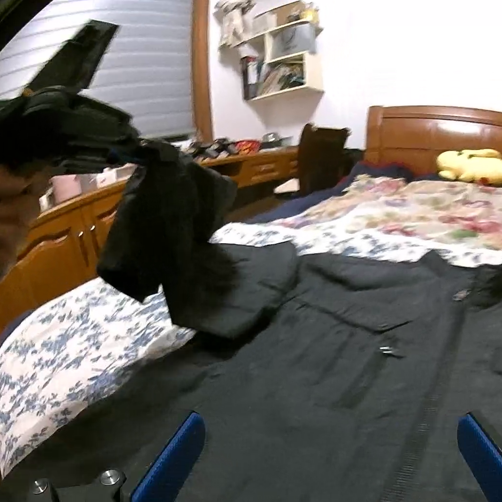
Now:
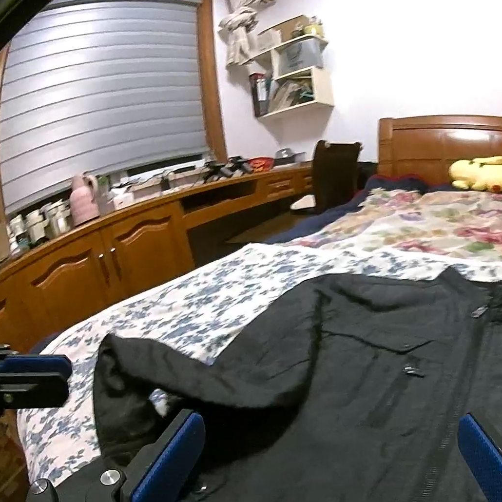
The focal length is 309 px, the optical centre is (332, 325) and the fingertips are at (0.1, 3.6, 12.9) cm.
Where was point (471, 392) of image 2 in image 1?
[452, 375]
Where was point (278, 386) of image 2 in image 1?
[247, 362]
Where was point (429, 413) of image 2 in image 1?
[407, 395]
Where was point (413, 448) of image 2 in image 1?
[389, 432]
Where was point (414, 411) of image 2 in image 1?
[390, 393]
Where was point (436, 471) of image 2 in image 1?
[415, 458]
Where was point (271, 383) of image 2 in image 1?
[240, 360]
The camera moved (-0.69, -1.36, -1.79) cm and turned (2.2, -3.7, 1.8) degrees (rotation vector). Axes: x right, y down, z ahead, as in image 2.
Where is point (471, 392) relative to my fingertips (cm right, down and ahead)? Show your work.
Same point in image 1: (452, 375)
Lens distortion: too large to triangulate
Depth by eye ≈ 29.9 cm
Right of the camera ≈ 14.8 cm
Down from the camera ≈ 7.1 cm
Offset = (right, down, depth) - fingertips = (14.8, 7.1, 29.9) - (0.1, 3.6, 12.9) = (14.7, 3.5, 17.0) cm
Is that point where the fingertips would close? no
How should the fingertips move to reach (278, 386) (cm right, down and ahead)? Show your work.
Same point in image 1: (247, 362)
Lens distortion: small
Without the rotation = (247, 362) rotated by (-2.2, 3.7, -1.8) degrees = (269, 376)
Parallax in y = 376 - 386 = -10 px
Pixels from centre = 376 - 325 = 51 px
Depth = (focal length × move down - pixels from centre × move ahead) / parallax = (309 × (-1.36) - 51 × (-1.79)) / (-10) = (-420.24 - (-91.29)) / (-10) = -328.95 / (-10) = 32.9 cm
Right of the camera ≈ -5.9 cm
Down from the camera ≈ 6.6 cm
Offset = (right, down, depth) - fingertips = (-5.9, 6.6, 32.9) - (0.1, 3.6, 12.9) = (-6.0, 3.0, 20.0) cm
Is that point where the fingertips would close? no
